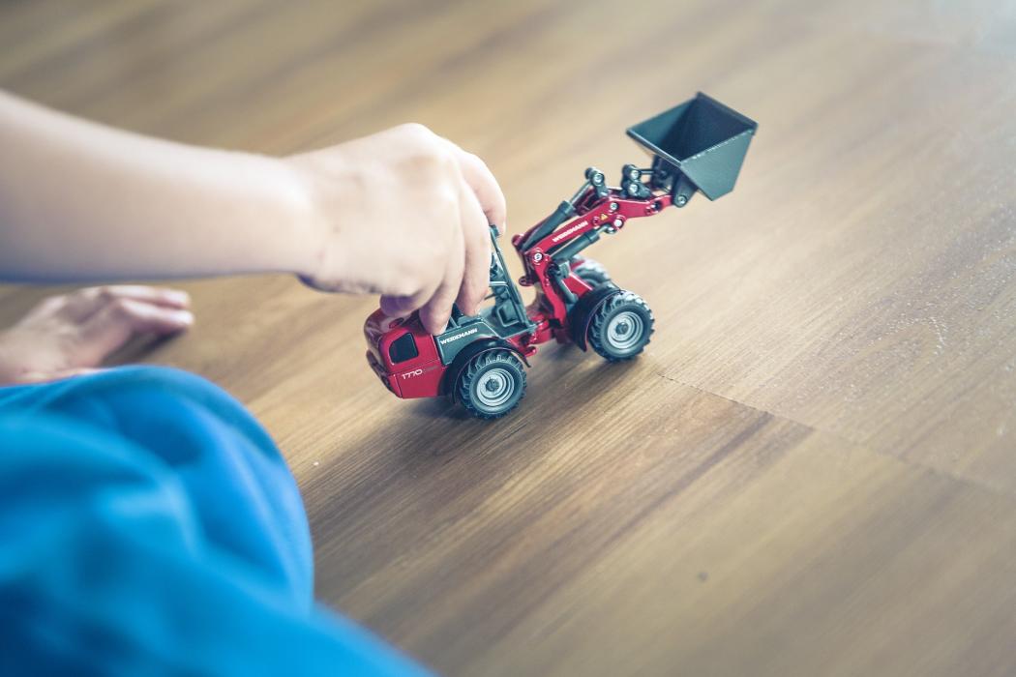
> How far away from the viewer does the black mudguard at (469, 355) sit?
42.6cm
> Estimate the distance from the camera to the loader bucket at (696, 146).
44.4cm
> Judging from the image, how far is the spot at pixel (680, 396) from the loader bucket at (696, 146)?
7.2cm
